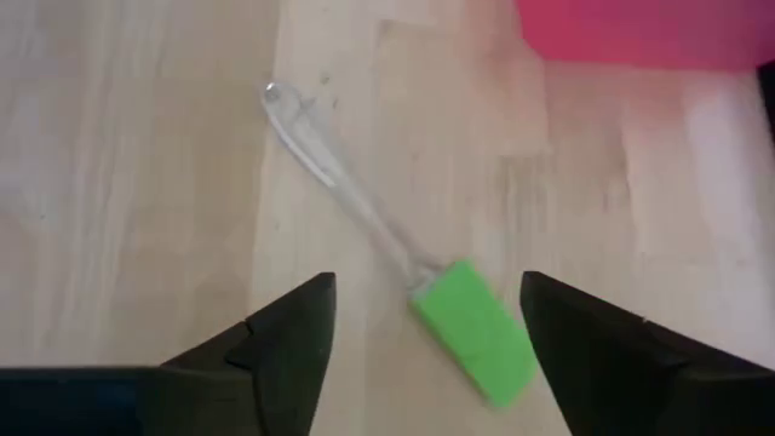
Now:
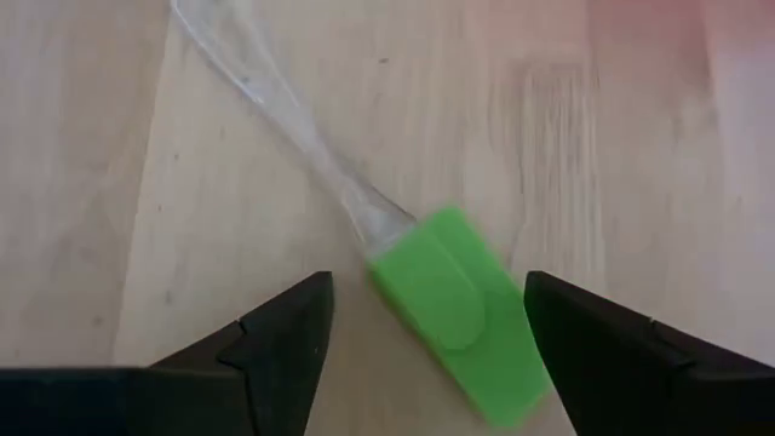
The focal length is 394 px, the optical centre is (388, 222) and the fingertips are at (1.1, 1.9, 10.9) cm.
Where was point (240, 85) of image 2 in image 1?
[318, 173]
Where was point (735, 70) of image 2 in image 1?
[641, 157]
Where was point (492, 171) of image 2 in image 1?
[489, 234]
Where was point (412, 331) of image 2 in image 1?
[441, 344]
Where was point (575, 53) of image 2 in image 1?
[540, 149]
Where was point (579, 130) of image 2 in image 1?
[544, 203]
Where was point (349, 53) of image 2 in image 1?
[396, 155]
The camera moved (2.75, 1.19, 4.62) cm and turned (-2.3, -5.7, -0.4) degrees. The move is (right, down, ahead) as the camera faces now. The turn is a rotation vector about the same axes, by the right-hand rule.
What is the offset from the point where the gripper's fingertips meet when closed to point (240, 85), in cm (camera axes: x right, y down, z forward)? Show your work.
In image 1: (318, 173)
Lens distortion: small
Corrected for the turn = (318, 173) rotated by (2.3, 5.7, 0.4) degrees = (358, 157)
Disparity in x = 358 - 240 = 118 px
Pixels from centre = 358 - 388 = -30 px
Depth = (focal length * move right - pixels from centre * move ahead) / disparity = (394 * 2.75 - (-30) * 4.62) / 118 = (1083.5 - (-138.6)) / 118 = 1222.1 / 118 = 10.4 cm
Right of the camera = (x - centre x) * depth / focal length = (240 - 388) * 10.4 / 394 = -3.9 cm
Down from the camera = (y - centre y) * depth / focal length = (85 - 222) * 10.4 / 394 = -3.6 cm
Offset = (right, down, depth) - fingertips = (-3.9, -3.6, 10.4) - (1.1, 1.9, 10.9) = (-5.0, -5.5, -0.5) cm
Is that point where the fingertips would close? no
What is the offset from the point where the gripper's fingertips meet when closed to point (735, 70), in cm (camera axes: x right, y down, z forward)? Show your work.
In image 1: (641, 157)
Lens distortion: small
Corrected for the turn = (641, 157) rotated by (2.3, 5.7, 0.4) degrees = (703, 137)
Disparity in y = 137 - 70 = 67 px
Pixels from centre = 137 - 222 = -85 px
Depth = (focal length * move down - pixels from centre * move ahead) / disparity = (394 * 1.19 - (-85) * 4.62) / 67 = (468.86 - (-392.7)) / 67 = 861.56 / 67 = 12.9 cm
Right of the camera = (x - centre x) * depth / focal length = (735 - 388) * 12.9 / 394 = 11.4 cm
Down from the camera = (y - centre y) * depth / focal length = (70 - 222) * 12.9 / 394 = -5.0 cm
Offset = (right, down, depth) - fingertips = (11.4, -5.0, 12.9) - (1.1, 1.9, 10.9) = (10.3, -6.9, 2.0) cm
Is that point where the fingertips would close? no
